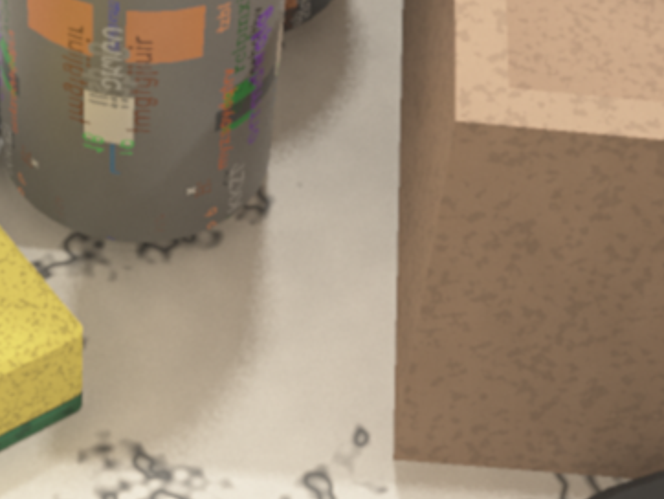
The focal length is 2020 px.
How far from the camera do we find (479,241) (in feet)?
1.464

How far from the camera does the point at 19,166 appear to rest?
541 mm

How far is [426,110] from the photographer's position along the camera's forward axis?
1.629ft

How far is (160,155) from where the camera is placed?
51.7 cm

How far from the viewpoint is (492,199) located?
1.430ft
